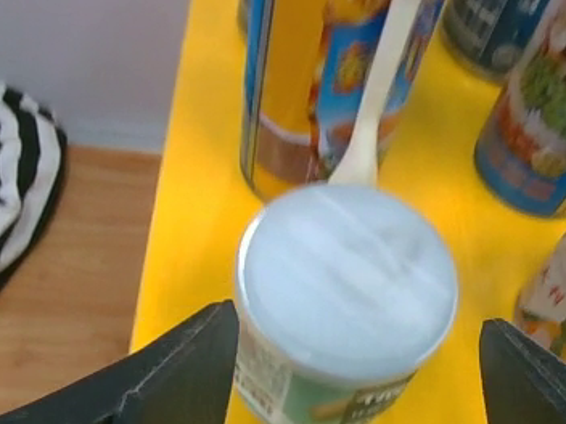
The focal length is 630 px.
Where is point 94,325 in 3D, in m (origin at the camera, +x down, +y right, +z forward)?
(0.108, -0.176, 0.612)

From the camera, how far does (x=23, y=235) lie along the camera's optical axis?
2.063ft

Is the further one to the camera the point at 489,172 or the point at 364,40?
the point at 489,172

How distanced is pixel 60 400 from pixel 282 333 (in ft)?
0.284

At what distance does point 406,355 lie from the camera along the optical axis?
17.2cm

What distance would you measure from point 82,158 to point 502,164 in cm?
54.5

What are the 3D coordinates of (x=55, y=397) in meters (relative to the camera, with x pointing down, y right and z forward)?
(0.027, -0.033, 0.095)

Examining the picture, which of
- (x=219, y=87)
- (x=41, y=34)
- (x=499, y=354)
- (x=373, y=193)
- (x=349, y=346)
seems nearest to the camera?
(x=499, y=354)

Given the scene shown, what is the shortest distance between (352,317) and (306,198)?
4.2 centimetres

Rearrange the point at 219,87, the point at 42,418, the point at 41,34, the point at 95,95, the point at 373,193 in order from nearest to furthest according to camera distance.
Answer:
the point at 42,418, the point at 373,193, the point at 219,87, the point at 41,34, the point at 95,95

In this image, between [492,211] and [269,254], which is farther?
[492,211]

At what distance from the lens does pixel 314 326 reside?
0.573 ft

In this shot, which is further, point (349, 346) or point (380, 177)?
point (380, 177)

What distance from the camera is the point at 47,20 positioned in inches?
25.59

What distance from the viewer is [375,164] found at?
0.242 meters

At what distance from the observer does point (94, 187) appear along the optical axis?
2.316 feet

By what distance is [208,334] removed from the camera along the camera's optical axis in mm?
128

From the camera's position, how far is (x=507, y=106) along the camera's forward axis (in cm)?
27.9

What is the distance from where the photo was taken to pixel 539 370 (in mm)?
101

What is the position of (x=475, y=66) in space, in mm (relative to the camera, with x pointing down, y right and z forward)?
(-82, 108, 349)

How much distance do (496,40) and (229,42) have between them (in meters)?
0.141

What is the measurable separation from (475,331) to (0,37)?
23.28 inches

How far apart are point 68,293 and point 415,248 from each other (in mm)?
505
